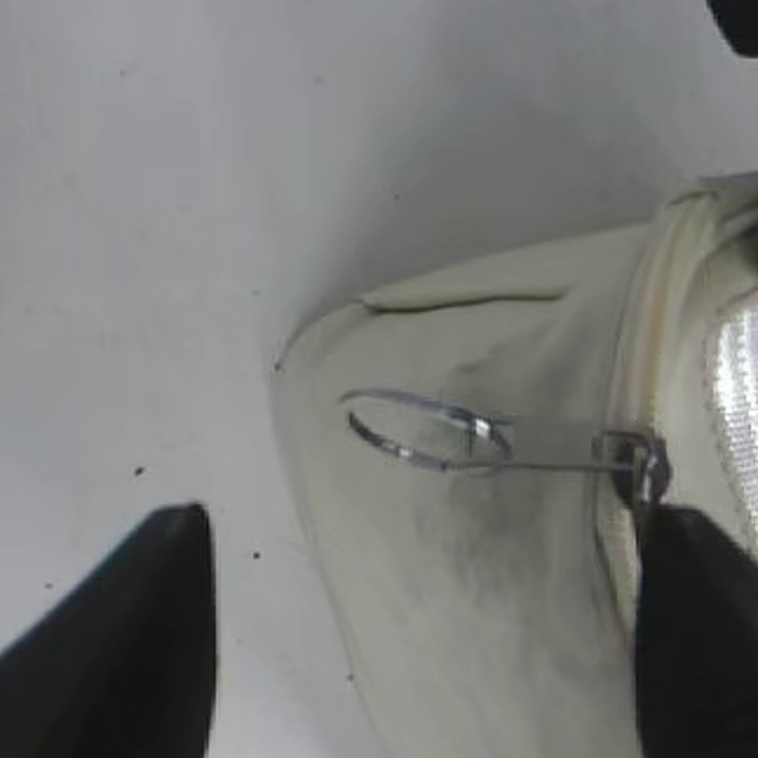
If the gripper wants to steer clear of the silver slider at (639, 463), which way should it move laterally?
left
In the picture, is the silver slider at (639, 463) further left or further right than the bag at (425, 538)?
right
